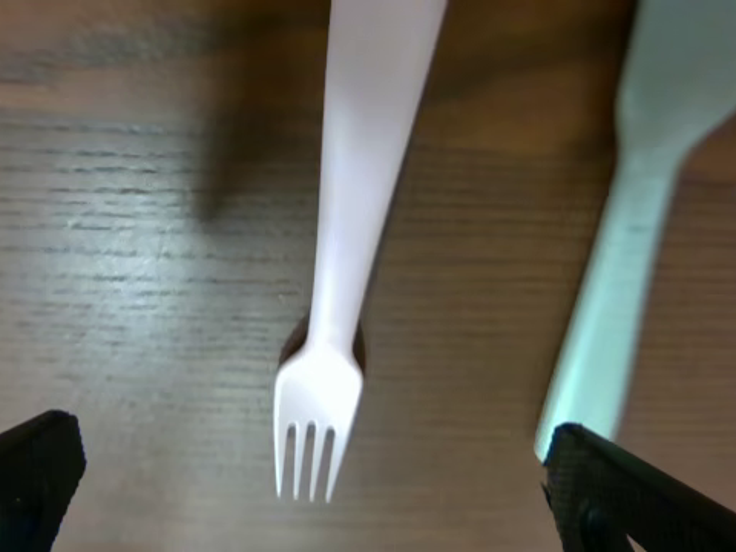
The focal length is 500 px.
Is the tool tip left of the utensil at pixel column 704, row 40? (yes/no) yes
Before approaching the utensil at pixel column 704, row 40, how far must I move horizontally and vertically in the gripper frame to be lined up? 3 in right, 3 in up
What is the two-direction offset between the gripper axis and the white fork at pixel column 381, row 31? 1 in right, 3 in up
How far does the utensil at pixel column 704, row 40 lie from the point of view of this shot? 4 in
